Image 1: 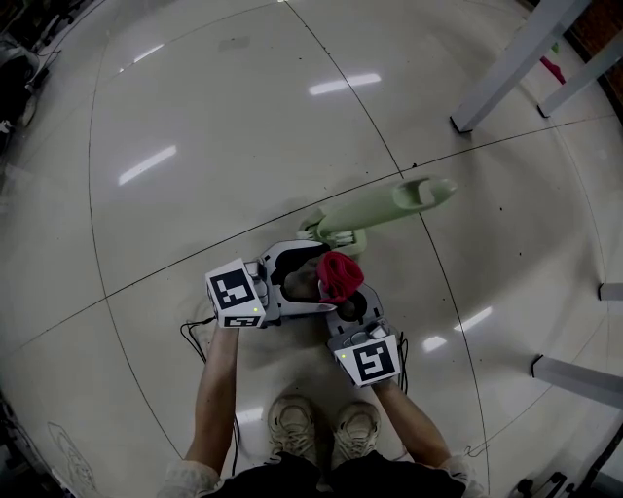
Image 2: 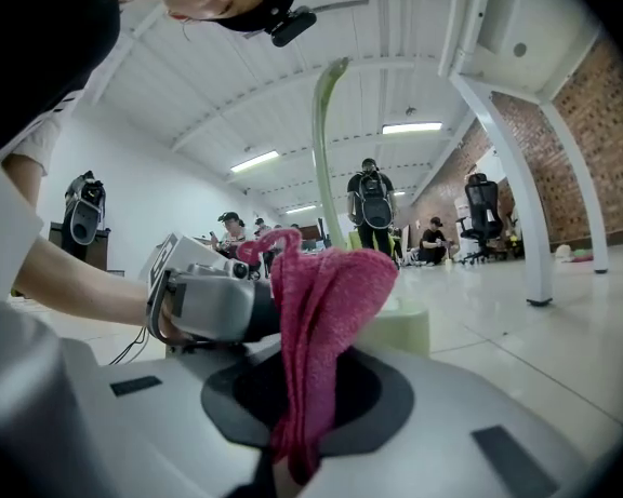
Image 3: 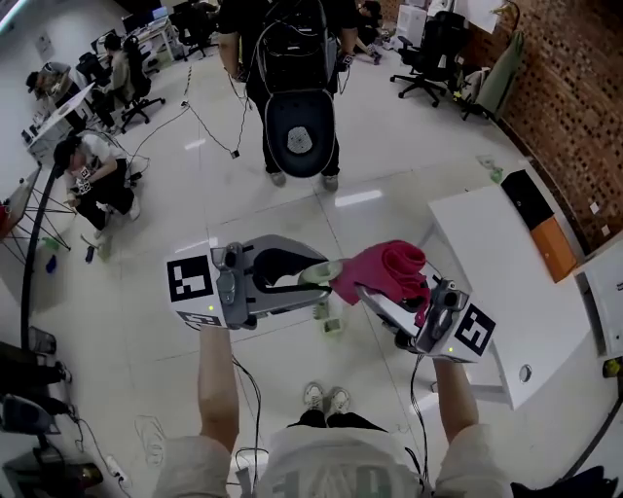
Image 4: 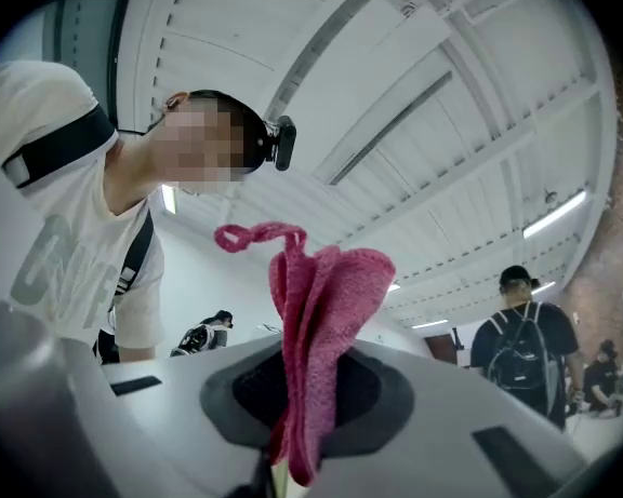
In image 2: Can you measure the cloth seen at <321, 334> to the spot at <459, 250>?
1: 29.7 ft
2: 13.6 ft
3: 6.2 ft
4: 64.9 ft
2
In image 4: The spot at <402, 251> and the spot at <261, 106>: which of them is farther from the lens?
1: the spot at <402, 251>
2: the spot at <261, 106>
1
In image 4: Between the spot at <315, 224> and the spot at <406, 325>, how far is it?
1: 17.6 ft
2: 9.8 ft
1
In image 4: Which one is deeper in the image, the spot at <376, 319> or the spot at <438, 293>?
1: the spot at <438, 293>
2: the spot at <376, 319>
2
